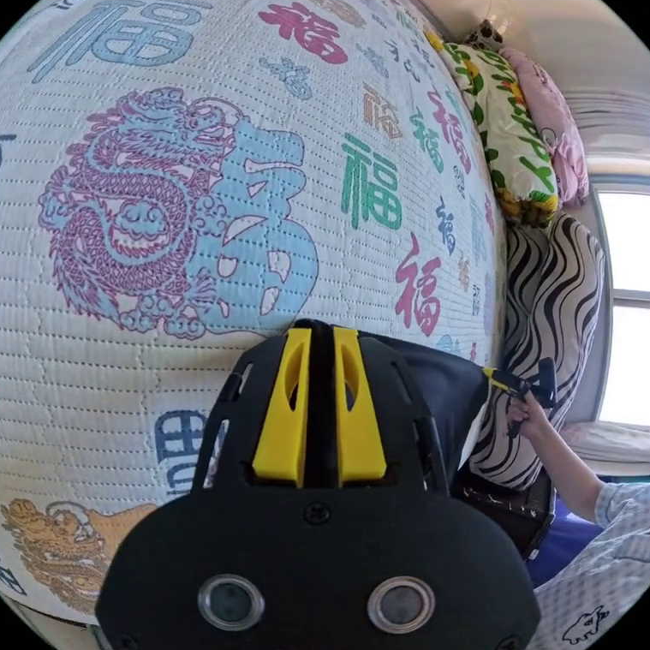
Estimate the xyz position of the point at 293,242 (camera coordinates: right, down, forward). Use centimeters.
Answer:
(-2.1, -5.4, 15.3)

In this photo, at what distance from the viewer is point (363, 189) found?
0.193 meters

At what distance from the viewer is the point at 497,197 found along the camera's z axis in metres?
0.664

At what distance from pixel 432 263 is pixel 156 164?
0.291 meters

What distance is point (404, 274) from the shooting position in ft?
0.782

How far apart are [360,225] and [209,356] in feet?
0.504

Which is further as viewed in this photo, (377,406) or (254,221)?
(254,221)

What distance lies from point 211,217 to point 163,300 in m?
0.052

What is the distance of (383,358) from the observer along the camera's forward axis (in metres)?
0.098

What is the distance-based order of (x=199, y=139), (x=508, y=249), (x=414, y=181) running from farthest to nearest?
(x=508, y=249), (x=414, y=181), (x=199, y=139)

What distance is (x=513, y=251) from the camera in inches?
29.64

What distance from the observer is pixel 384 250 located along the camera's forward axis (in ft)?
0.704

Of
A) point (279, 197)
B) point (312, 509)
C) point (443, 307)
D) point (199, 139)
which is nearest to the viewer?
point (312, 509)

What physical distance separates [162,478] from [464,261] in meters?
0.467

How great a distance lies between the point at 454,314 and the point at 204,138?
1.206 ft

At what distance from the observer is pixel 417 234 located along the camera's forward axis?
0.819 feet

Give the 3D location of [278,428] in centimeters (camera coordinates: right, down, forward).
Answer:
(-1.5, 3.3, 7.2)

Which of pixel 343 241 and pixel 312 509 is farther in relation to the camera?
pixel 343 241

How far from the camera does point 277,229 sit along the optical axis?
0.475 ft

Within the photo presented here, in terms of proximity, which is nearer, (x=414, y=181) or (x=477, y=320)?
(x=414, y=181)

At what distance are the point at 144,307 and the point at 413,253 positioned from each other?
24.7 centimetres

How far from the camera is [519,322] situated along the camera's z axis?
740 millimetres

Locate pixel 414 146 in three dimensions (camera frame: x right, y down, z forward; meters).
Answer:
(0.114, -0.227, 0.246)
